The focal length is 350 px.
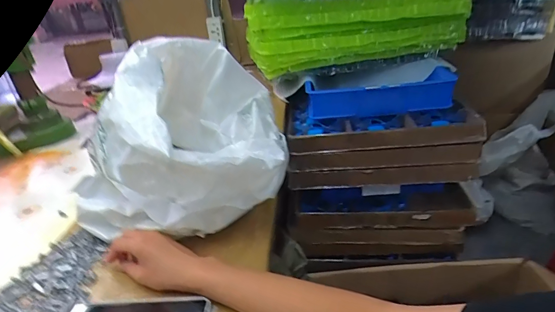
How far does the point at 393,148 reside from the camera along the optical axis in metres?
0.86

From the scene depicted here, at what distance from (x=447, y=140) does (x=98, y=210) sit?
753 millimetres

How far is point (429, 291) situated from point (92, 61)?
134.8 cm

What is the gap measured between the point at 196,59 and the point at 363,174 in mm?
508

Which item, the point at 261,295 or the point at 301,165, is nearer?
the point at 261,295

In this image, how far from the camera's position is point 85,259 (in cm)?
48.2

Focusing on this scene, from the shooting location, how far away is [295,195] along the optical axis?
0.94 m

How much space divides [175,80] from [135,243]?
12.12 inches

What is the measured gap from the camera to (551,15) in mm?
1603

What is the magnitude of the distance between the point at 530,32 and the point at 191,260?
5.977ft

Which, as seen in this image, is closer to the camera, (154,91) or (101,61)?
(154,91)

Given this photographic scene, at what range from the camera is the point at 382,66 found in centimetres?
101.8

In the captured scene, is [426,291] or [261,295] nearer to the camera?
[261,295]

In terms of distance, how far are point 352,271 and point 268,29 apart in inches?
26.46

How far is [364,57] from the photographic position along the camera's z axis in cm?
100.9

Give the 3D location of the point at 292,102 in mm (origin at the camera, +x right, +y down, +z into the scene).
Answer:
(45, -155, 1019)

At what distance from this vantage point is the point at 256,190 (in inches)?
19.35

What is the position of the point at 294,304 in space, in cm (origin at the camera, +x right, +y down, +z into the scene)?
(1.8, 15.1, 36.0)

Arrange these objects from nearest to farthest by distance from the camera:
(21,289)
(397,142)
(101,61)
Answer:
(21,289), (397,142), (101,61)

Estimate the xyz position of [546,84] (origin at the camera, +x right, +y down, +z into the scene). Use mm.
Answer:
(1384, -371, 1820)

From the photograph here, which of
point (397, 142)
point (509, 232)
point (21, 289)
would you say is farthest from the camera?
point (509, 232)

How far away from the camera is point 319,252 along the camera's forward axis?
39.06 inches

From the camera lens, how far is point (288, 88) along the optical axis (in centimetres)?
100.9
